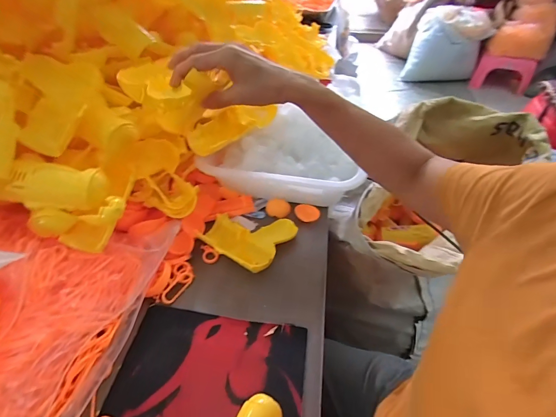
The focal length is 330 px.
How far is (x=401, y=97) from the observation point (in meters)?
2.55

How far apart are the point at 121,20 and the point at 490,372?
0.66m

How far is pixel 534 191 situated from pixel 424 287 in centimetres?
48.2

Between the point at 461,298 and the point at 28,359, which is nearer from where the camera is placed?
the point at 461,298

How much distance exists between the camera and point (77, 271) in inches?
16.53

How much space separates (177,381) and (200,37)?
1.939ft

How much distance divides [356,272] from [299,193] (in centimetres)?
18.6

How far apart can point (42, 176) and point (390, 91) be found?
262.7cm

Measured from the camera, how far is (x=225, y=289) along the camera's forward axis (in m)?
0.50

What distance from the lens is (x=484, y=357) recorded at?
0.787ft

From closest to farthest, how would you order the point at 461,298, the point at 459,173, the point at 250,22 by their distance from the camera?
the point at 461,298 < the point at 459,173 < the point at 250,22

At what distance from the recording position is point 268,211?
585mm

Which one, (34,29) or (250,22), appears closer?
(34,29)

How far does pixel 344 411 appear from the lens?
0.56 meters

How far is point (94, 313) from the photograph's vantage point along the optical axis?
0.42 meters

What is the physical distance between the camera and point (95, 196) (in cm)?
41.3

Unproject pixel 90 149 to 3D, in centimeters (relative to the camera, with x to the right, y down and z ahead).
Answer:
(-25.8, -8.1, 44.8)

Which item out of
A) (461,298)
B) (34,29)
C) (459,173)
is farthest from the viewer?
(34,29)

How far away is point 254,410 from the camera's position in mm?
305

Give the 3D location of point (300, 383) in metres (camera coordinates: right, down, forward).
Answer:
(0.028, 0.214, 0.400)

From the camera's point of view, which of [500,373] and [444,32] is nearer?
[500,373]

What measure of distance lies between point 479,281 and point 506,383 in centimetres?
8.6

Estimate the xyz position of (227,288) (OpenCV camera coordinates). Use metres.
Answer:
(-0.078, 0.123, 0.501)
